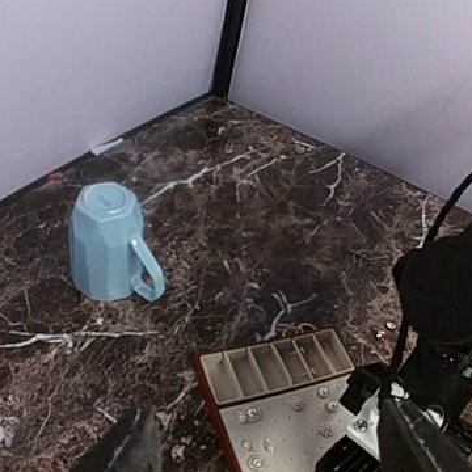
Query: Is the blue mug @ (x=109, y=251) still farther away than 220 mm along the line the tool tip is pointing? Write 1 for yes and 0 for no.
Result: 1
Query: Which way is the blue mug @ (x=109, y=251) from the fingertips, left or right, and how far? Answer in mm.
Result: 150 mm left.
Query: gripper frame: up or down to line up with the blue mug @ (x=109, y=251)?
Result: Down.
